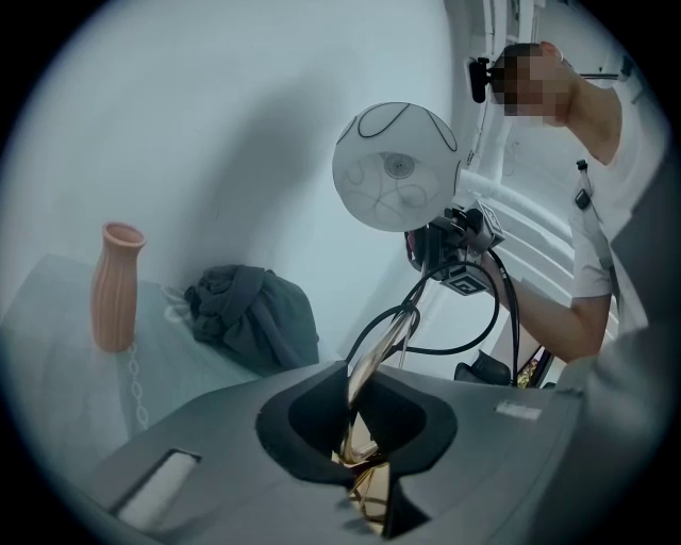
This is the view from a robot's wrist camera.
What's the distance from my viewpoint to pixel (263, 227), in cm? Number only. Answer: 33.4
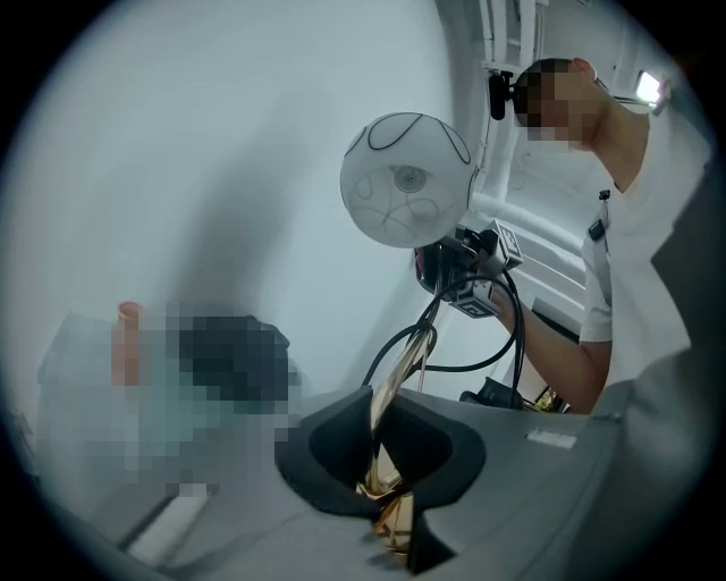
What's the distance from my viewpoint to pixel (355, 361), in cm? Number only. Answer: 138.4
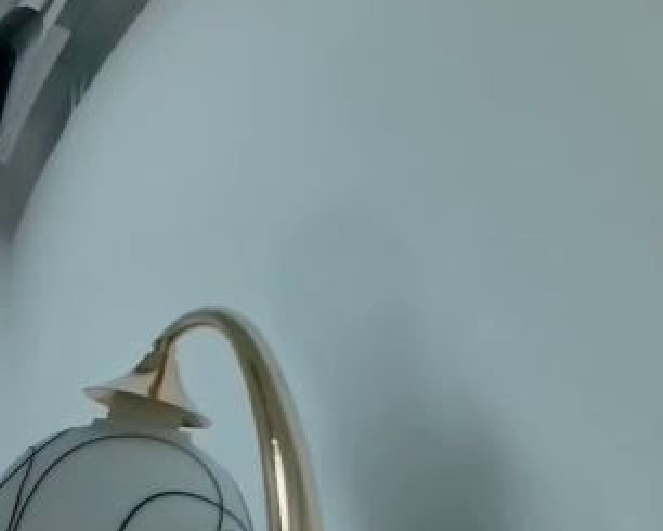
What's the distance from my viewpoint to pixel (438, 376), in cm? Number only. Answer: 38.2
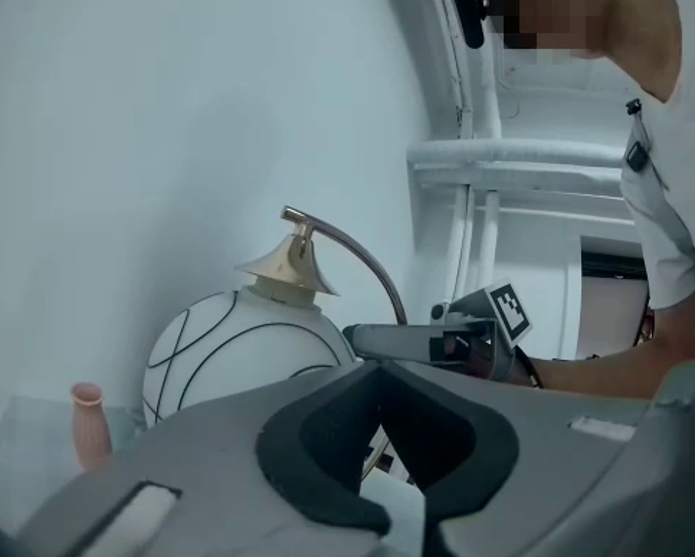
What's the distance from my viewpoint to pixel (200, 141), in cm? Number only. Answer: 33.0
